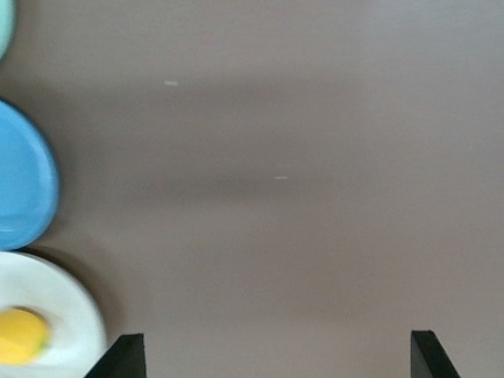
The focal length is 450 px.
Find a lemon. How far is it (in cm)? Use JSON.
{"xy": [13, 335], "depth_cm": 54.2}
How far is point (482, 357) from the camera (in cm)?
55.6
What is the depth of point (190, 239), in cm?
54.5
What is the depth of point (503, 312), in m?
0.534
